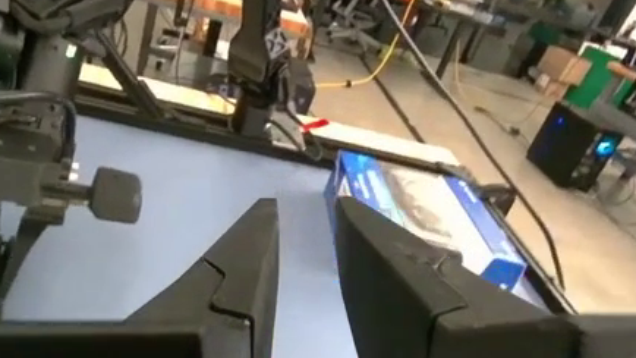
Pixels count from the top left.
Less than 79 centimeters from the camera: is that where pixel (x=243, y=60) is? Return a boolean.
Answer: true
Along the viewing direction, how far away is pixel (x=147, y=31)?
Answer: 212 centimeters
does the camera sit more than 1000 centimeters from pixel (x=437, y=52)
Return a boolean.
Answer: false
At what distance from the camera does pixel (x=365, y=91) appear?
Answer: 350 centimeters
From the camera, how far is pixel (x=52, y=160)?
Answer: 30 centimeters
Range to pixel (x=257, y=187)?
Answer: 60 centimeters
